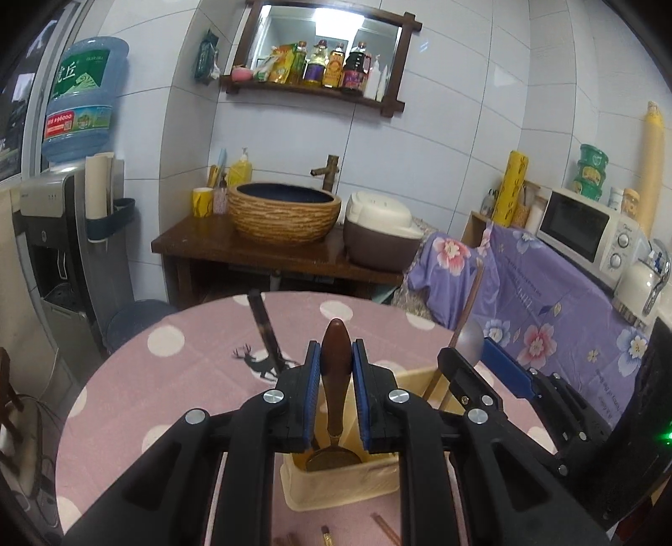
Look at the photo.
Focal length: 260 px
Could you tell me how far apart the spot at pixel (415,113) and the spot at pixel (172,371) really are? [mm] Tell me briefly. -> Looks like 1217 mm.
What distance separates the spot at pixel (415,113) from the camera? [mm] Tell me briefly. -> Approximately 921 mm.
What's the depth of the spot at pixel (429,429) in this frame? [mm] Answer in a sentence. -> That's 62 mm.
